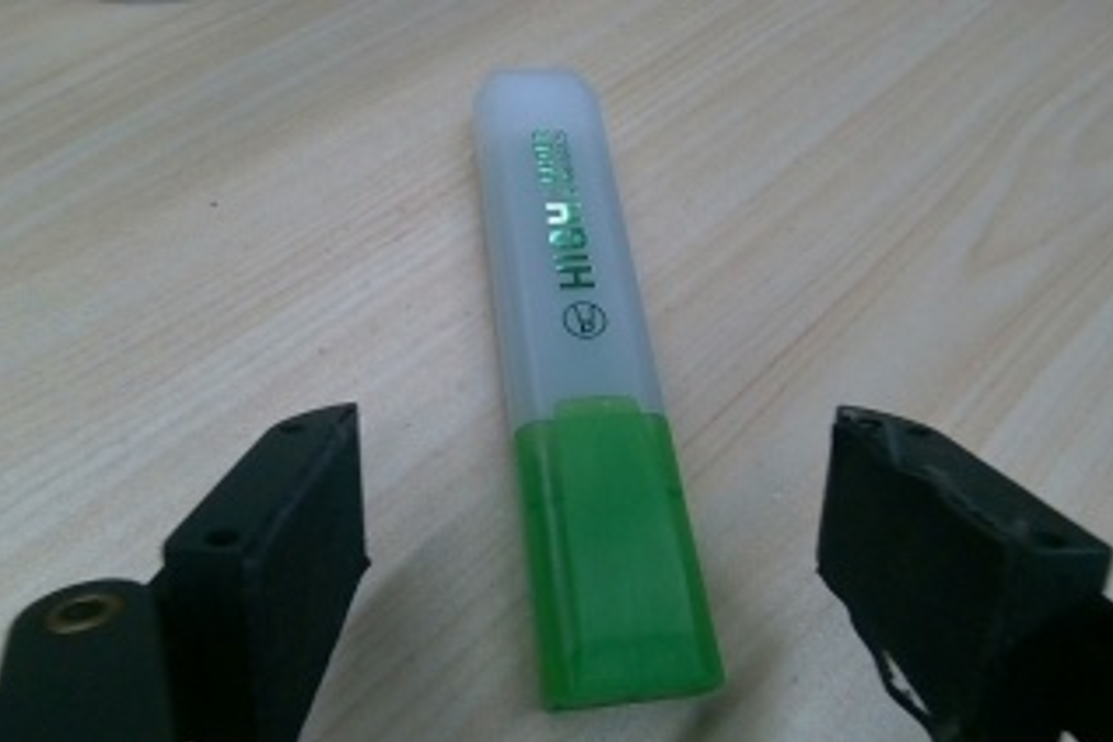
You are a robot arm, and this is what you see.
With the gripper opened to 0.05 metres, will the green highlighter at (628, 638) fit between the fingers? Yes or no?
Yes
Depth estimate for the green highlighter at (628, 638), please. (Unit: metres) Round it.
0.10 metres
